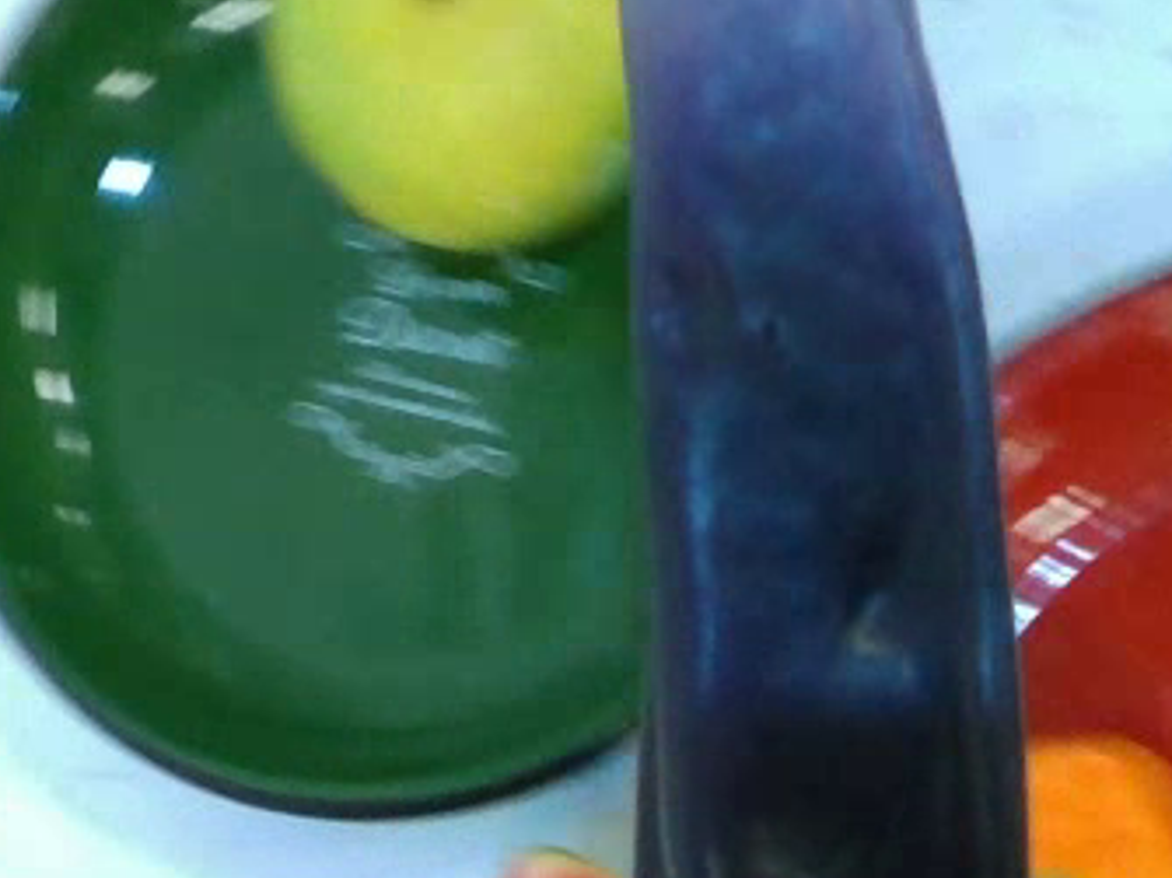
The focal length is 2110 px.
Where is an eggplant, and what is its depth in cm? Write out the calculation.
Pixel: (830, 820)
Edges: (657, 580), (1003, 564)
Size in pixels = sqrt((1003 - 657)^2 + (580 - 564)^2) = 346 px
Physical size ≈ 2.6 cm
Distance from the camera = focal length * physical size / size in pixels = 2110 * 2.6 / 346 = 15.9 cm
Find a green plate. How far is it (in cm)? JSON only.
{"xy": [295, 470], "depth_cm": 49.3}
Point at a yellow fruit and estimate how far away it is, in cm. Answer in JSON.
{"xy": [442, 29], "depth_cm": 42.3}
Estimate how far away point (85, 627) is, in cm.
49.2
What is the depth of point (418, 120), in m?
0.43
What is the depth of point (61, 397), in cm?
50.9
